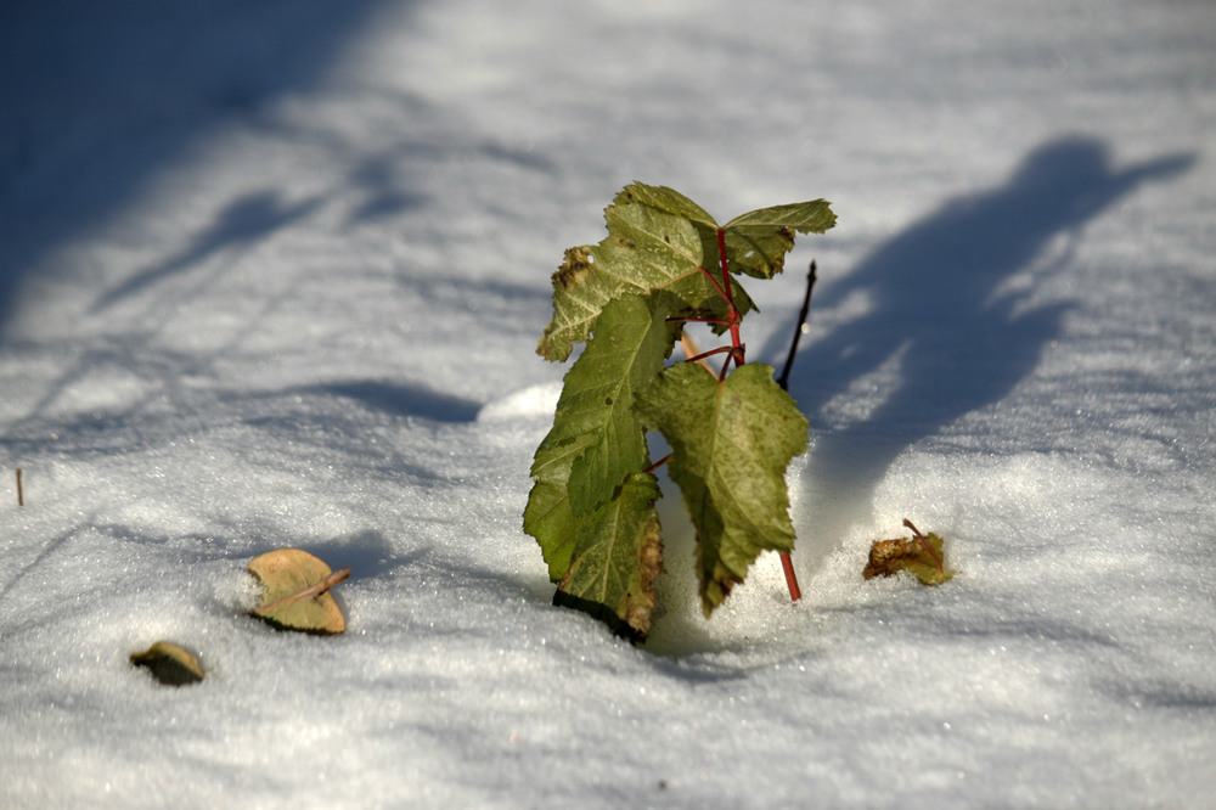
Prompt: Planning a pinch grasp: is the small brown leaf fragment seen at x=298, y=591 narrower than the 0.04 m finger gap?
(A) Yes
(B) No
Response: (A) Yes

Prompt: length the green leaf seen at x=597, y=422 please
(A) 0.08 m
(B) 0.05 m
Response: (A) 0.08 m

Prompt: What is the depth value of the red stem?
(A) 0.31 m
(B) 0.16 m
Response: (A) 0.31 m

